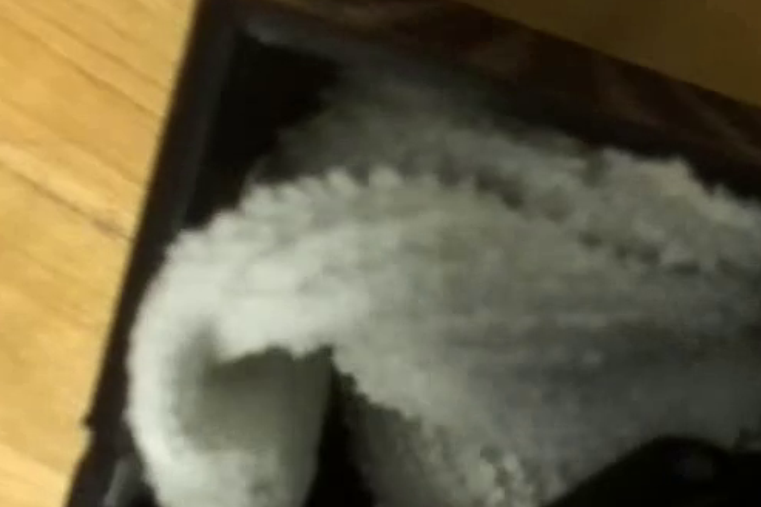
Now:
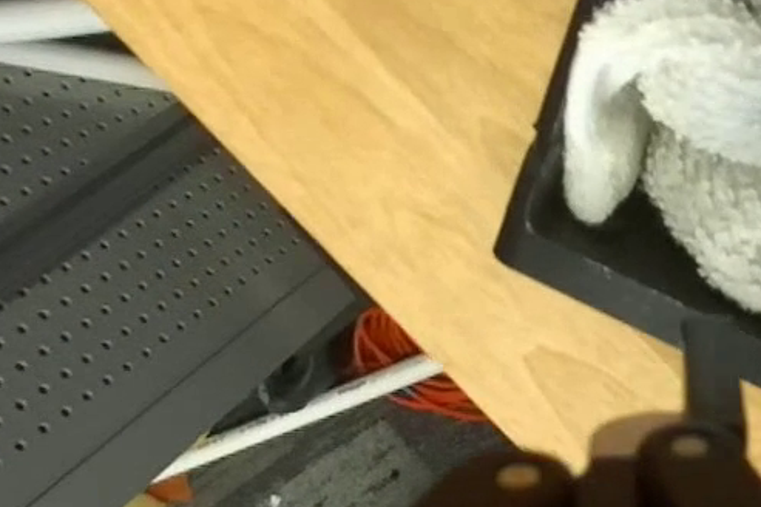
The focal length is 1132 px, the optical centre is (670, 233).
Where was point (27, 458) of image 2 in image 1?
out of view
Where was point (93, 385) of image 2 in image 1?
out of view
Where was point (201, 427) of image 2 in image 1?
out of view
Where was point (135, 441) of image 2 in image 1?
out of view
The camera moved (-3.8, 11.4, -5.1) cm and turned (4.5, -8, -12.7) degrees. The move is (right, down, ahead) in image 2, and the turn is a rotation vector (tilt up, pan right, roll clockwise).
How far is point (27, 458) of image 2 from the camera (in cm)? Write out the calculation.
Match in image 1: out of view, so can't triangulate
Depth ≈ 88.9 cm
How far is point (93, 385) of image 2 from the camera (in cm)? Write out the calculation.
Match in image 1: out of view, so can't triangulate
Depth ≈ 96.8 cm
